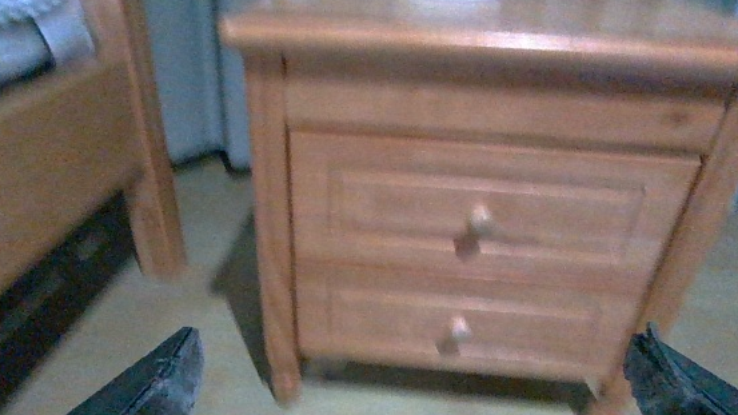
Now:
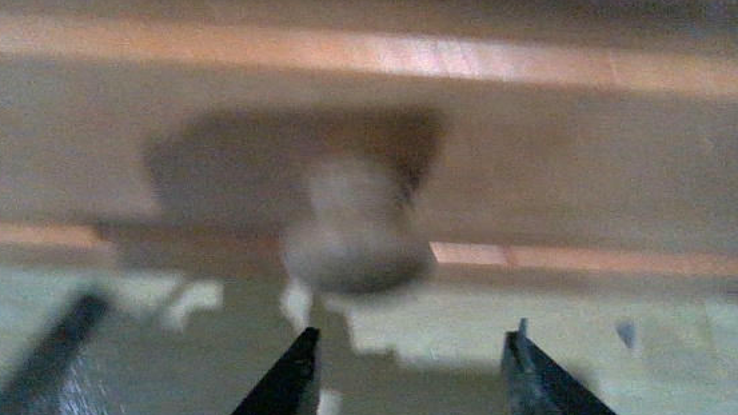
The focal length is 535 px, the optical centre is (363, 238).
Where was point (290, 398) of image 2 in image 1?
on the gripper
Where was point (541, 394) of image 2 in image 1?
on the gripper
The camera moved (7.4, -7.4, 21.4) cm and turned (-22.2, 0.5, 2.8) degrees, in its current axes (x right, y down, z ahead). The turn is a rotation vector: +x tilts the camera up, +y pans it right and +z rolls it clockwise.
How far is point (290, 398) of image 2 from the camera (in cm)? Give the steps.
In image 1: it moves with the camera, so can't triangulate
Estimated depth ≈ 8.2 cm
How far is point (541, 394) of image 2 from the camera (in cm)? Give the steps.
In image 1: it moves with the camera, so can't triangulate
Estimated depth ≈ 8.6 cm
